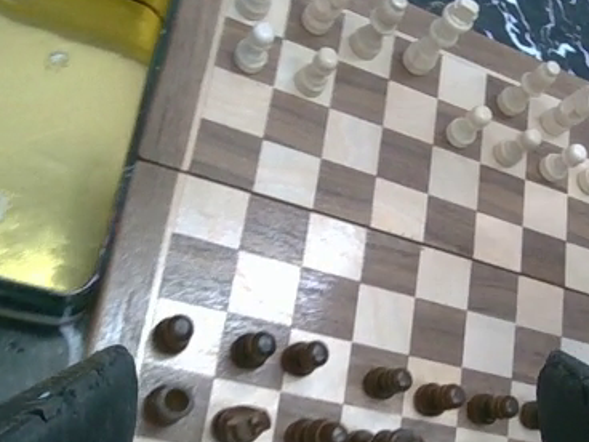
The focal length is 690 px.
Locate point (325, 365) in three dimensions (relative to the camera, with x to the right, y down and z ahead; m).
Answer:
(0.015, 0.067, 0.315)

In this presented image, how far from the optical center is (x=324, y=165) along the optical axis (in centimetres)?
34.8

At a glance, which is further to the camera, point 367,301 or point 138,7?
point 138,7

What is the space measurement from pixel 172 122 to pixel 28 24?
85 millimetres

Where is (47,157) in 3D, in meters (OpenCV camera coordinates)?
(-0.111, -0.028, 0.326)

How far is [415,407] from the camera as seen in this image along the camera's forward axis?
324mm

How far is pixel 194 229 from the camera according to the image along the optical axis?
31.5 cm

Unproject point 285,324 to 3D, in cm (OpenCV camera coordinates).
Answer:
(-0.3, 4.7, 31.5)

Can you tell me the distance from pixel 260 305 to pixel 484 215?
0.139 meters

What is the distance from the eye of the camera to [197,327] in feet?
0.989

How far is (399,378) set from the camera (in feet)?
0.981

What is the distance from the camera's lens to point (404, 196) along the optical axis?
359mm

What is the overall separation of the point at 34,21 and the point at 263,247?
15.4 centimetres

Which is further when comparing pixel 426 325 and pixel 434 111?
pixel 434 111

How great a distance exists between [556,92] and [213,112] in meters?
0.217

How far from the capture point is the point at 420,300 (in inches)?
13.49

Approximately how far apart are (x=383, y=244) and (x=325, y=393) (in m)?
0.081

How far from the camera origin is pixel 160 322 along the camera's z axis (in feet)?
0.957

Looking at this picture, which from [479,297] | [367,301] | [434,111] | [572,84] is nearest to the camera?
[367,301]

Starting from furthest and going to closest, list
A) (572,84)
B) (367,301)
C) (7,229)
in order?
1. (572,84)
2. (367,301)
3. (7,229)

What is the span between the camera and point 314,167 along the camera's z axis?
13.64 inches

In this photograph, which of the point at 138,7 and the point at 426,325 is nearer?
the point at 426,325

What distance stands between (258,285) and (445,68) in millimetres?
174
